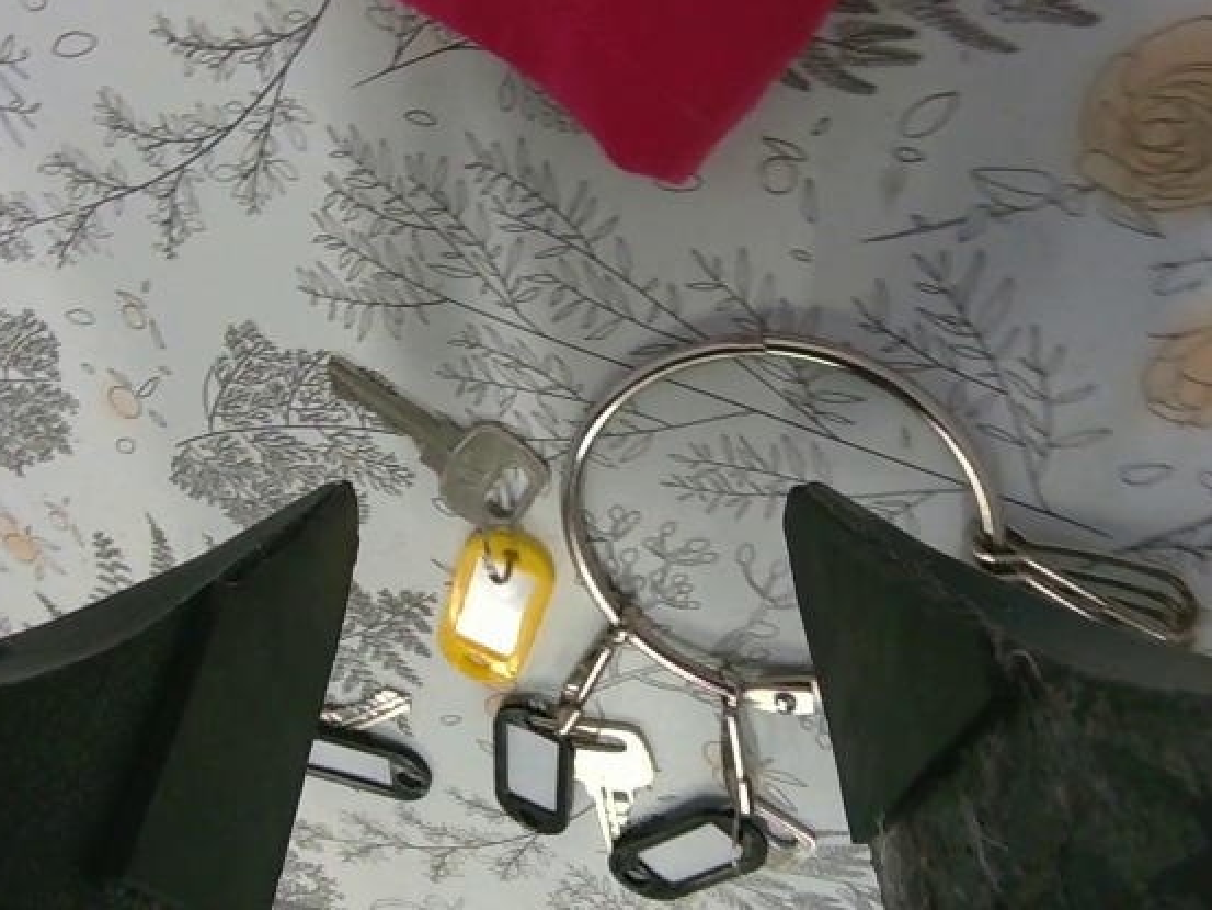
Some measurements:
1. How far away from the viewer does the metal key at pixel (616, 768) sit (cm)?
It's about 21.1 cm away.
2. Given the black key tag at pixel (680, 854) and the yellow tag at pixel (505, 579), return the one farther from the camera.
I think the black key tag.
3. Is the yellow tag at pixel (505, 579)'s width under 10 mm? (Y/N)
N
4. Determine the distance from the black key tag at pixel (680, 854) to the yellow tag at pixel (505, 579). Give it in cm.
~9.4 cm
